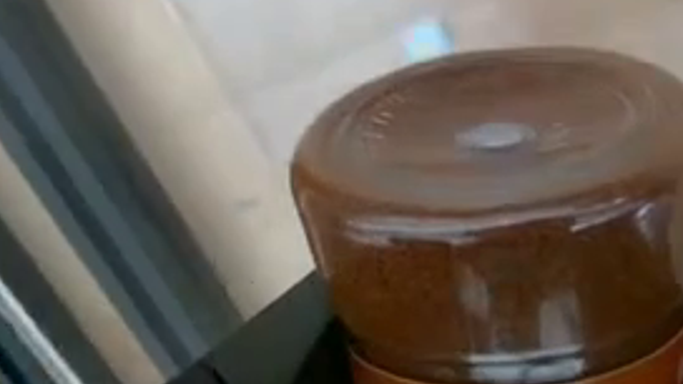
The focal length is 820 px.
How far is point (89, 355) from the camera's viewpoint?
0.830 feet

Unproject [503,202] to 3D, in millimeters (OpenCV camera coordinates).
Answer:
(14, 1, 71)

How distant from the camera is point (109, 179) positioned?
224 millimetres

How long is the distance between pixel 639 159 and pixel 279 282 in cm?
18.0

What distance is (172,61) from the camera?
0.212 metres

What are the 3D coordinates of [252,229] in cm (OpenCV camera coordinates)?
(-2.5, 1.0, 23.5)

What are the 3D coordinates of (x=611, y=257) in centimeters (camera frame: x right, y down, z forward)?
(2.4, 0.6, 7.0)

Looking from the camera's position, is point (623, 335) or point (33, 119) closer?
point (623, 335)

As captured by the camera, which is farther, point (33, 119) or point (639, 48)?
point (33, 119)

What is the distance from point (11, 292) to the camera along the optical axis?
247 millimetres

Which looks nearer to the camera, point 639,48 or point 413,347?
point 413,347

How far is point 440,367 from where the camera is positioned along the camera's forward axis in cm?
7.6

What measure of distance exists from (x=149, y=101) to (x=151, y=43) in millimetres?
17

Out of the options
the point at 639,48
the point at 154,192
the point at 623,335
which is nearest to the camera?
the point at 623,335

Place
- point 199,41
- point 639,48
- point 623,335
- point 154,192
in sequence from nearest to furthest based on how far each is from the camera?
point 623,335 < point 639,48 < point 199,41 < point 154,192

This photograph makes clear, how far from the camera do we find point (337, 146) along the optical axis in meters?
0.086

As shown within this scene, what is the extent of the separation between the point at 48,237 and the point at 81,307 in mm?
24

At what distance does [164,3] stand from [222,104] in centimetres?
2.9

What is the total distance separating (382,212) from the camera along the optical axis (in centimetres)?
7.4

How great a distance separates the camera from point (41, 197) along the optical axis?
0.230 meters

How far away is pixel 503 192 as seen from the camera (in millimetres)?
72
